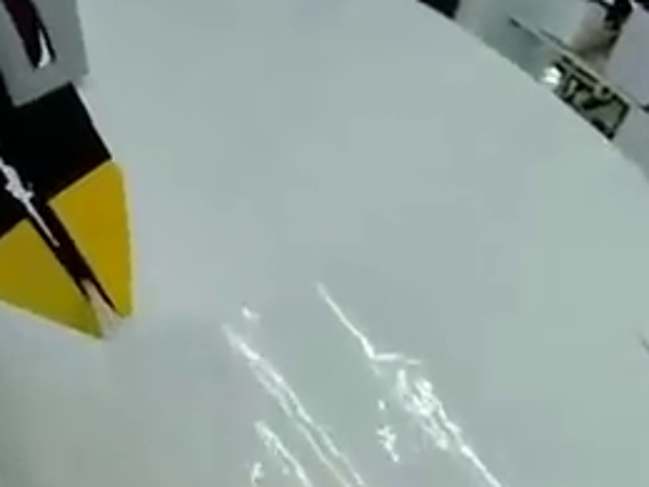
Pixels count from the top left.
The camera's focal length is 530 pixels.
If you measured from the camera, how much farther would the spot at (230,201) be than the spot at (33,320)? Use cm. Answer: 12
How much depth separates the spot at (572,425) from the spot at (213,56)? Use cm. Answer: 20
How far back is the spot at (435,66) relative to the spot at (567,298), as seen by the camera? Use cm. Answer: 38
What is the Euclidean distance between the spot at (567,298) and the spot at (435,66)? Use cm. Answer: 49
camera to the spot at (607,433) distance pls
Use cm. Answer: 31
